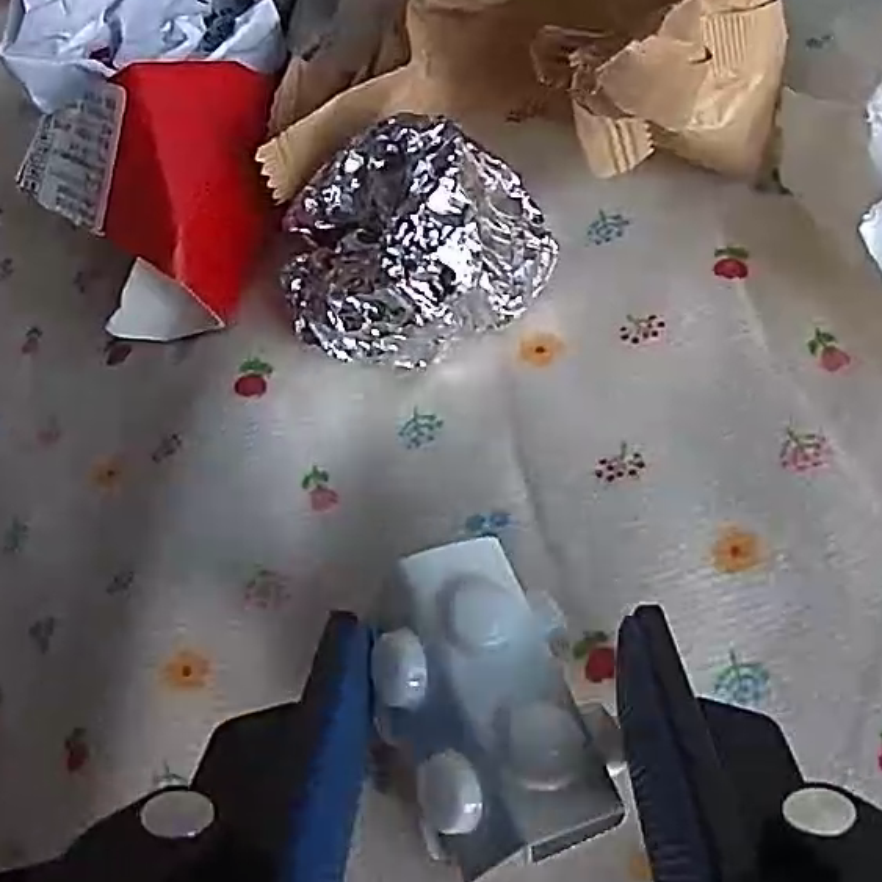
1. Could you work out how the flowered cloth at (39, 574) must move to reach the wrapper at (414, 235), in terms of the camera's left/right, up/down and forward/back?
7.6 centimetres to the right, 5.9 centimetres up and 2.7 centimetres back
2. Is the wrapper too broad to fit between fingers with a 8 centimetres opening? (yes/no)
no
